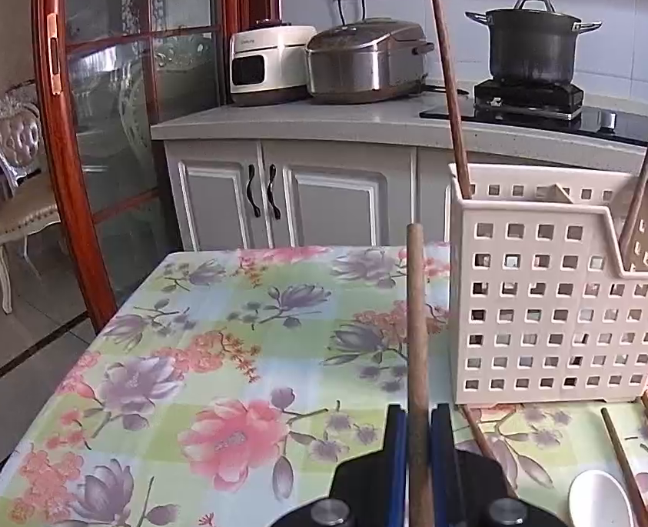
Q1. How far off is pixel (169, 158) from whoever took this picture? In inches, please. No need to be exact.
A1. 50 in

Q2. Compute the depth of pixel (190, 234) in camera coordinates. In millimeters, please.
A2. 1356 mm

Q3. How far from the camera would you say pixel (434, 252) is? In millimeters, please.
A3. 531 mm

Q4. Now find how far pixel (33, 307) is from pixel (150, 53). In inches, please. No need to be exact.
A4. 62 in

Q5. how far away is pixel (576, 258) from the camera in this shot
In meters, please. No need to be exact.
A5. 0.24 m

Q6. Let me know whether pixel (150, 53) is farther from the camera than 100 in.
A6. no

